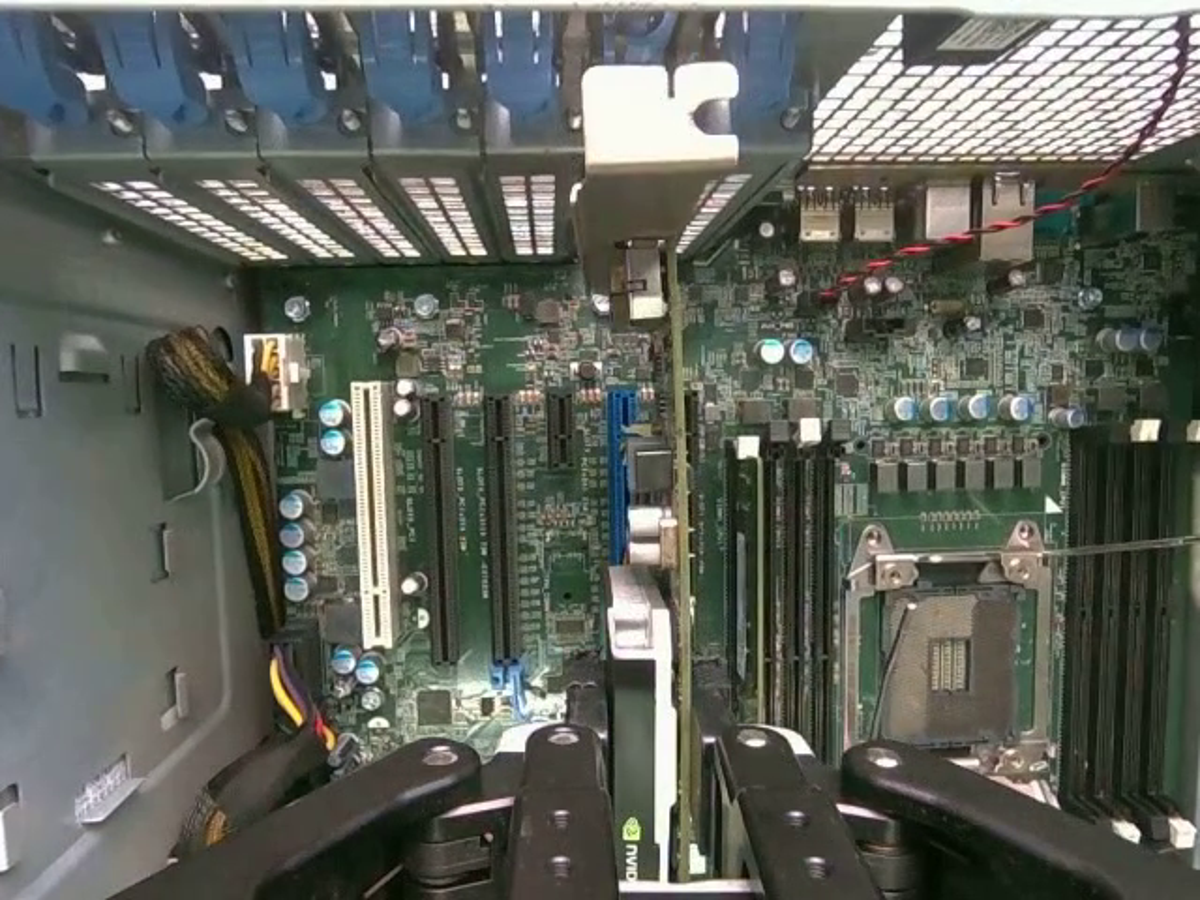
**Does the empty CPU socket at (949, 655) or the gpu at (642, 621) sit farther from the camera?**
empty CPU socket

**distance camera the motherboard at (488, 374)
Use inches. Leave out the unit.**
9.7

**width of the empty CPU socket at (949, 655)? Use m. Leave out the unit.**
0.045

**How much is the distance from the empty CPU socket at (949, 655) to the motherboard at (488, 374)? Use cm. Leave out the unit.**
19.0

